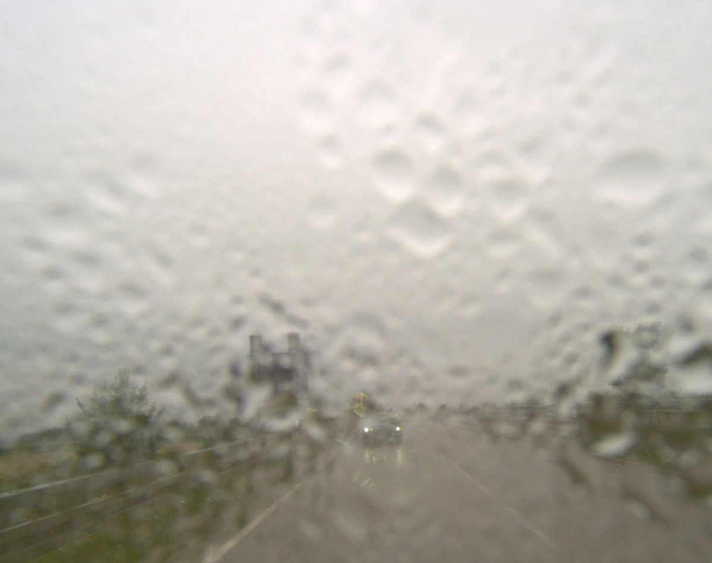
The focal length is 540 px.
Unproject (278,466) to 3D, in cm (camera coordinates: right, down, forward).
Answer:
(-196, 460, 1319)

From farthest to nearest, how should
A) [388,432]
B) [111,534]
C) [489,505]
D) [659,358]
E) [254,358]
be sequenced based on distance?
[659,358] > [254,358] > [388,432] > [489,505] > [111,534]

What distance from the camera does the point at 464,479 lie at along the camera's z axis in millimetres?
11207

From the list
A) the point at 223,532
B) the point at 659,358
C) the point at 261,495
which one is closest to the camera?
the point at 223,532

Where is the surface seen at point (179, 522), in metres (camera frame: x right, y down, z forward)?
(-2.46, 3.31, 7.17)

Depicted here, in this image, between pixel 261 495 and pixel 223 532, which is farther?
pixel 261 495

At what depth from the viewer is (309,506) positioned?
888 cm

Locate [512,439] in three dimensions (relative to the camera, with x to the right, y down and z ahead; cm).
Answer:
(699, 688, 2291)

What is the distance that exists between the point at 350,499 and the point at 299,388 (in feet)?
56.4

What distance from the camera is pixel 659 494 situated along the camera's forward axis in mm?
8607

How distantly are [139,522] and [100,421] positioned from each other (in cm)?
2040

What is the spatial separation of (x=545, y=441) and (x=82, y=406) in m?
19.7

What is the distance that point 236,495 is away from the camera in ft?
30.6

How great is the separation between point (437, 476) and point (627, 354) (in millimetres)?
23767

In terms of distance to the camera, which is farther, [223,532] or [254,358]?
[254,358]

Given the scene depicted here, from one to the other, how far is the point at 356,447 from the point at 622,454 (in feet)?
40.1

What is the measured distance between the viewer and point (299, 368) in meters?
26.5

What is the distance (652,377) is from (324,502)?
27.0m

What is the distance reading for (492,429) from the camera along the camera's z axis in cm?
2967

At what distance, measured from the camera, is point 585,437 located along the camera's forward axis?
632 inches

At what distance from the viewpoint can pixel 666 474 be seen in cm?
1024

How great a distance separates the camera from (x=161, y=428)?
78.4ft
